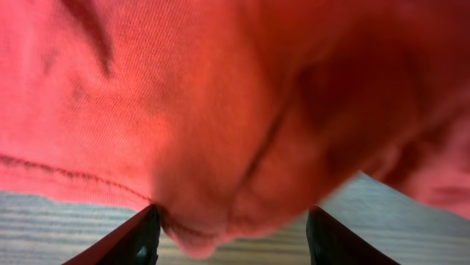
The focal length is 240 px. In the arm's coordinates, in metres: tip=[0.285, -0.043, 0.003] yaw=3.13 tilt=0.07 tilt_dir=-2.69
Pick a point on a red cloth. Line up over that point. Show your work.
Red cloth: at (208, 107)
Spot straight below the gripper: (231, 199)
Gap right in the image ~ -0.008 m
Gap up in the image ~ 0.042 m
Image right, in the arm's axes = (cos(yaw), sin(yaw)) = (cos(3.13), sin(3.13)) = (-1.000, 0.012)
Image up, in the arm's axes = (-sin(yaw), cos(yaw)) = (-0.012, -1.000)
Move = gap right * image right + gap up * image up = -0.008 * (-1.000, 0.012) + 0.042 * (-0.012, -1.000) = (0.007, -0.042) m
Target = tip + move = (0.285, -0.043) + (0.007, -0.042) = (0.292, -0.085) m
Distance to move = sqrt(0.007**2 + (-0.042)**2) = 0.043 m
Lined up before the move (within 0.02 m)? 0.043 >= 0.02, so no
